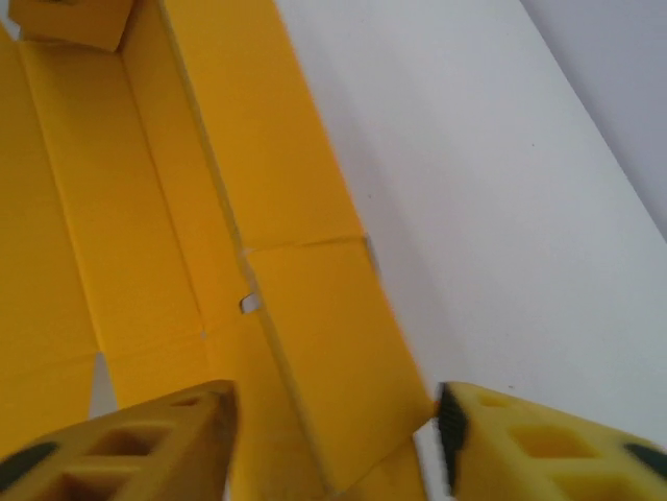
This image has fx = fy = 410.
Q1. Under 0.028 metres from the camera, pixel column 487, row 436? Answer yes or no.
A1. No

Q2. From the camera's point of view, is pixel column 541, row 157 or pixel column 95, row 421 farther away?
A2. Pixel column 541, row 157

Q3. Estimate how far from the lens pixel column 590, row 26 is.
A3. 0.424 metres

Q4. please estimate depth for pixel column 464, row 347
A4. 0.291 metres

